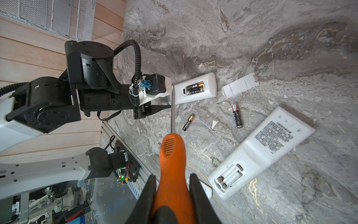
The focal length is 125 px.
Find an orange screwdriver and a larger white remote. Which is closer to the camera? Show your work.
Orange screwdriver: pixel (172, 155), depth ≈ 8.6 cm
Larger white remote: pixel (261, 151), depth ≈ 19.6 cm
Depths: 8.6 < 19.6
Closer: orange screwdriver
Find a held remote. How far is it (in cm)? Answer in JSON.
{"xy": [205, 89], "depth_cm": 26.5}
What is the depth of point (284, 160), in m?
0.19
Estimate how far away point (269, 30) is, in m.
0.21
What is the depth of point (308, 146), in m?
0.18
